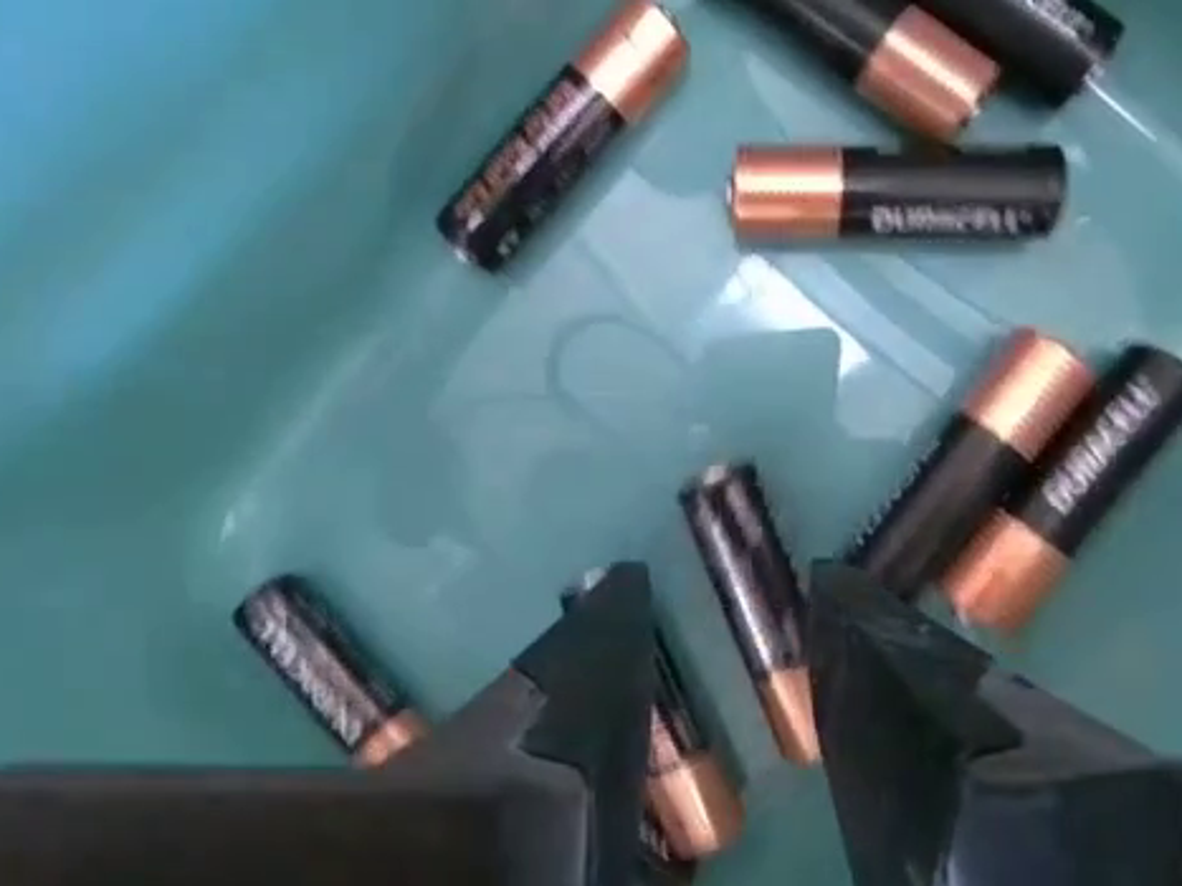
Horizontally in the photo, is the path from the Duracell battery at x=616, y=79 to the teal bin at x=188, y=388 to the right or to the left?
1) right 2) left
2
For a robot that picked up the Duracell battery at x=616, y=79, which way would it carry it to reach the dark battery at x=813, y=191, left or right in the frame?
1) right 2) left
1
Assuming the Duracell battery at x=616, y=79 stays put, should the copper-topped battery at x=975, y=467 be carried down or up in the picture to reach it?
1) down 2) up
2
I need the teal bin at x=188, y=388 at the copper-topped battery at x=975, y=467. Do I move it left or right in the picture?
1) left 2) right
2
Direction in the image for moving the dark battery at x=813, y=191 to the teal bin at x=188, y=388? Choose up or down.
1) up 2) down
2
